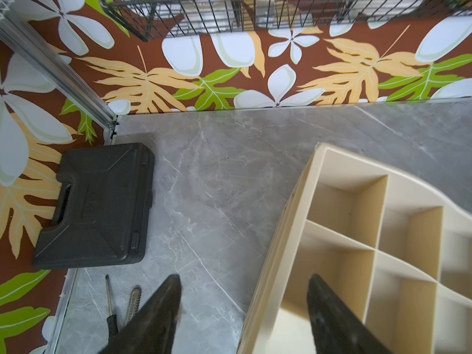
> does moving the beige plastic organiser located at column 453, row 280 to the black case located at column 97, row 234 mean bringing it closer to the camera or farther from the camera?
Farther.
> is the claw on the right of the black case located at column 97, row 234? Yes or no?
Yes.
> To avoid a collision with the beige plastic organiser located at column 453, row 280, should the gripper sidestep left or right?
Left.
